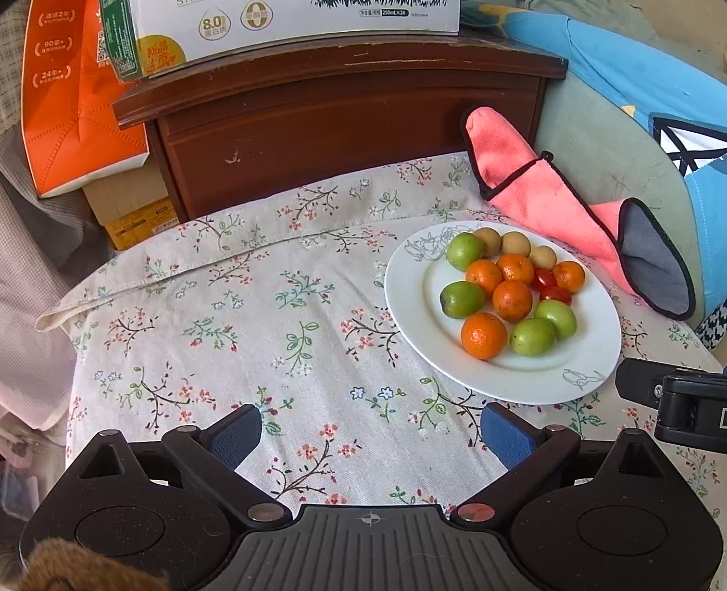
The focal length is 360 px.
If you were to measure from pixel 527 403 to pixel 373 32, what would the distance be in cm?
37.2

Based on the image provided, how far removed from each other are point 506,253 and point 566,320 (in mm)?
93

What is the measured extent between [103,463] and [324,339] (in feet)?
0.631

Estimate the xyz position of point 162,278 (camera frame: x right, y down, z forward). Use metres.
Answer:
(-0.195, -0.019, 0.309)

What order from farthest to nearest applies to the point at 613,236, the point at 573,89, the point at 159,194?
the point at 159,194 > the point at 573,89 > the point at 613,236

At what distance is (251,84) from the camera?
0.256 meters

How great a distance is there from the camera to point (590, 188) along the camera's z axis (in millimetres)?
364

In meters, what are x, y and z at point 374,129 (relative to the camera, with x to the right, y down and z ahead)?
(0.011, -0.172, 0.343)

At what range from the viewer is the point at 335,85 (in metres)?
0.295

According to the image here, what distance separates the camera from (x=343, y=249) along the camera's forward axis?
32.8cm

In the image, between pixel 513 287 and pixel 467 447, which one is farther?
pixel 513 287

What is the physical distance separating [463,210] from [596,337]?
0.202 metres

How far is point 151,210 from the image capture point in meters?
0.438

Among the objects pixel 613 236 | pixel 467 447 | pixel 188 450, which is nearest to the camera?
pixel 188 450

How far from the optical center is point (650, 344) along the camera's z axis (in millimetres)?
245

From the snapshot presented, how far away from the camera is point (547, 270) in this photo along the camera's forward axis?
0.919 feet

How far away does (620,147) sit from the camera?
30.1cm

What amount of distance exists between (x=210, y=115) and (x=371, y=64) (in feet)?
0.494

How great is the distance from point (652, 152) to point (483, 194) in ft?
0.678

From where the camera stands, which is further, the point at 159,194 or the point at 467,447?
the point at 159,194

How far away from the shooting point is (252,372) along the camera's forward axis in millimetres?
241

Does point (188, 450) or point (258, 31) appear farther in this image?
point (258, 31)

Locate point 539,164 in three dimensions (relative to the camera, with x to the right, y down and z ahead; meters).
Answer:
(0.196, -0.150, 0.350)
